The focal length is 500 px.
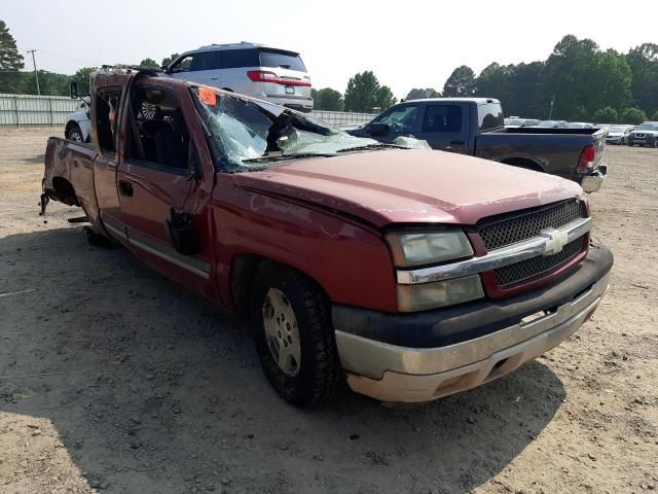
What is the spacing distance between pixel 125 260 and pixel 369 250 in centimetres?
405

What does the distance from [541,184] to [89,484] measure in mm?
2775

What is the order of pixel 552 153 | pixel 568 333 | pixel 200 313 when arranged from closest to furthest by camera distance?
pixel 568 333
pixel 200 313
pixel 552 153

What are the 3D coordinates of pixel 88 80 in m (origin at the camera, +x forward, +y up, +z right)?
(4.90, 1.61, -2.33)

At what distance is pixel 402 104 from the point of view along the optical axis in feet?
28.8

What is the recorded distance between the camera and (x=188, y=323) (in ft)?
13.0

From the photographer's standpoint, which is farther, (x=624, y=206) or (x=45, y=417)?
(x=624, y=206)

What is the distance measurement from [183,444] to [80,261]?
3.52m

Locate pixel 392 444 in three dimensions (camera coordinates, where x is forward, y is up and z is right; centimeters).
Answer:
(260, -101, 33)

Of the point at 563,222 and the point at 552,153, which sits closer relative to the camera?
the point at 563,222

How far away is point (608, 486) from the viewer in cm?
232

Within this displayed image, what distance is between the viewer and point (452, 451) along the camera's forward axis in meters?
2.54

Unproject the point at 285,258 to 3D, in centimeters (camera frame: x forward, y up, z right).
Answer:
(257, -6, -22)

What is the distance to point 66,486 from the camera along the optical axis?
2268mm

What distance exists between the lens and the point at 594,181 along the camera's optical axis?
691cm

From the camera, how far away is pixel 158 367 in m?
3.31

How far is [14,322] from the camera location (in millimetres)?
3885

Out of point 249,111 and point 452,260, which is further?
point 249,111

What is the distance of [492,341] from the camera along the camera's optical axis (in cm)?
224

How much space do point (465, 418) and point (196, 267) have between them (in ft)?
6.27

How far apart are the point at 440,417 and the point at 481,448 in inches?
11.9

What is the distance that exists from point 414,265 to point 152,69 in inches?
116

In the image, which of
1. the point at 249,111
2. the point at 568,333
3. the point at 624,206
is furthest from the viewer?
the point at 624,206
